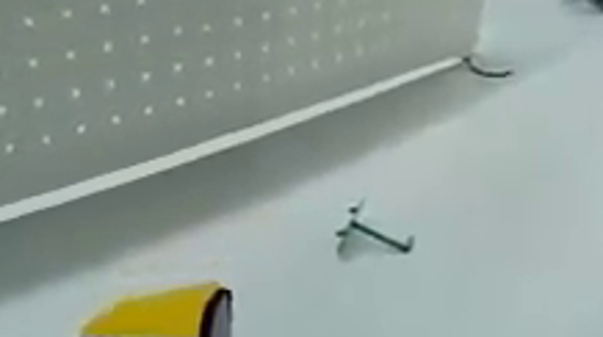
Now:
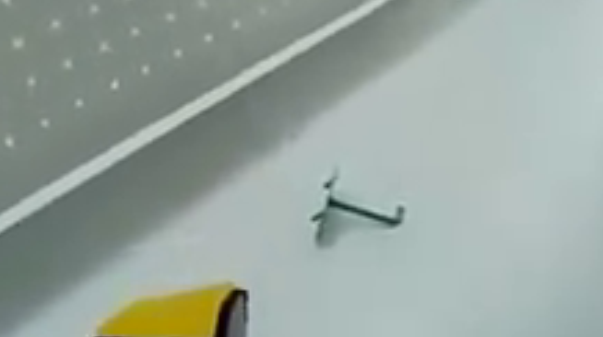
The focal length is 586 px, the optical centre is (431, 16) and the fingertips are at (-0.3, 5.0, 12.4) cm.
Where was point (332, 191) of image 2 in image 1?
[356, 215]
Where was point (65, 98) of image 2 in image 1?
[103, 112]
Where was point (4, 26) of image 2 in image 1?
[61, 37]
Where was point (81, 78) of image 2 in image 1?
[121, 98]
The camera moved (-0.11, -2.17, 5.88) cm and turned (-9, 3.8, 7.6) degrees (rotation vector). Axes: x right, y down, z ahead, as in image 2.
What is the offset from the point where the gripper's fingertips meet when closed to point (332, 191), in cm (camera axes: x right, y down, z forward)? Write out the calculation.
Same point in image 1: (356, 215)
Lens distortion: small
Without the rotation = (356, 215) rotated by (9, -3.8, -7.6) degrees = (340, 129)
Disparity in y = 129 - 191 = -62 px
Pixels from centre = 129 - 16 = 113 px
Depth = (focal length * move down - pixels from centre * move ahead) / disparity = (586 * (-2.17) - 113 * 5.88) / (-62) = (-1271.62 - 664.44) / (-62) = -1936.06 / (-62) = 31.2 cm
Right of the camera ~ -5.5 cm
Down from the camera ~ 9.7 cm
Offset = (right, down, depth) - fingertips = (-5.5, 9.7, 31.2) - (-0.3, 5.0, 12.4) = (-5.2, 4.7, 18.8) cm
Would closing now pinch that exact spot? no
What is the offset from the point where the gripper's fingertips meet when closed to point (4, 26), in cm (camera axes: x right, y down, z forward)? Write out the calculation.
Same point in image 1: (61, 37)
Lens distortion: too large to triangulate
Estimated depth ~ 24.7 cm
Right of the camera ~ -22.3 cm
Down from the camera ~ 0.5 cm
Offset = (right, down, depth) - fingertips = (-22.3, 0.5, 24.7) - (-0.3, 5.0, 12.4) = (-22.0, -4.5, 12.3) cm
Would closing now pinch that exact spot? no
